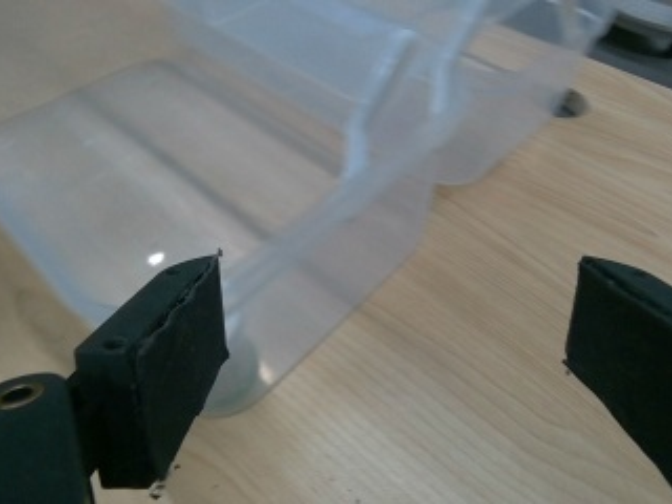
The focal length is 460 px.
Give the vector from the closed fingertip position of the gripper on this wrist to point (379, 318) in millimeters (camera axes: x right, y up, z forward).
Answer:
(10, -29, 135)

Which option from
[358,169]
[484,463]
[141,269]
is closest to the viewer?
[358,169]

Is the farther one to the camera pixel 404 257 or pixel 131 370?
pixel 404 257

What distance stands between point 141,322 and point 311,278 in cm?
16.9

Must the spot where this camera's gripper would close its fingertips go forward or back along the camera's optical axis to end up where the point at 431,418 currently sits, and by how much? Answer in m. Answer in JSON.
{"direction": "forward", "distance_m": 0.100}

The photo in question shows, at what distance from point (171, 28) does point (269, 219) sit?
280 millimetres

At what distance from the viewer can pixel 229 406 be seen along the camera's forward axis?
21.6 cm

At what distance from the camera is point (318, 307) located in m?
0.242

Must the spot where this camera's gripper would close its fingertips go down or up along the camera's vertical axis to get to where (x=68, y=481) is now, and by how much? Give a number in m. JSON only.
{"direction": "down", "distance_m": 0.018}

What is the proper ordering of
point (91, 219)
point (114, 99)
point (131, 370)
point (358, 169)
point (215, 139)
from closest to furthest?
point (131, 370) < point (358, 169) < point (91, 219) < point (215, 139) < point (114, 99)

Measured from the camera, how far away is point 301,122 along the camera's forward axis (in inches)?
13.95

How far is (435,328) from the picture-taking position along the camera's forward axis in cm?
24.2

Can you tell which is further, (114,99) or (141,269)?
(114,99)

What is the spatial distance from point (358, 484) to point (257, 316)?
9.0 centimetres

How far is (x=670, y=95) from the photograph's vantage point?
377mm

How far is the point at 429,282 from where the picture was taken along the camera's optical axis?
261 mm

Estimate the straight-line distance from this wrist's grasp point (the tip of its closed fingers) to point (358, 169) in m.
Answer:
0.076

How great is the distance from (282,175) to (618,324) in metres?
0.261

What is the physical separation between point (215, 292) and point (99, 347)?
30 mm

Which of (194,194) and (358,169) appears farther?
(194,194)

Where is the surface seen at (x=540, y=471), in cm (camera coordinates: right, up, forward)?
(9.1, -9.7, 19.7)

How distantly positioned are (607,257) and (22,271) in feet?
1.137

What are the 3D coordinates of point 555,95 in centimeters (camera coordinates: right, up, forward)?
(17.1, 12.2, 34.7)

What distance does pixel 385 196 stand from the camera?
0.245 meters

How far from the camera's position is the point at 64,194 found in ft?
1.010

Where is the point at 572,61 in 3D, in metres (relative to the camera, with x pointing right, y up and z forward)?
(0.181, 0.146, 0.340)

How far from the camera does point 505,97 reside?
0.975 ft
